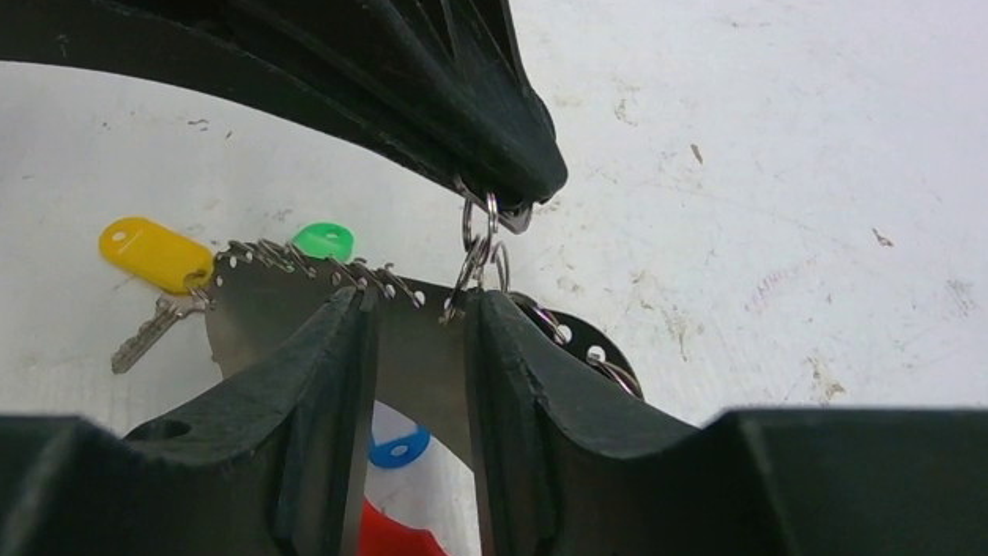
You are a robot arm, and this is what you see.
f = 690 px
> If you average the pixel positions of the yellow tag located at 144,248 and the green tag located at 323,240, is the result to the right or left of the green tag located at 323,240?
left
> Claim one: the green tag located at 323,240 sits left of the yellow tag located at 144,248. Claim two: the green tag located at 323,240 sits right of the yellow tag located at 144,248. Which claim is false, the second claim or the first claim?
the first claim
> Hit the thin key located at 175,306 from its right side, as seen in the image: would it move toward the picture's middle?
no
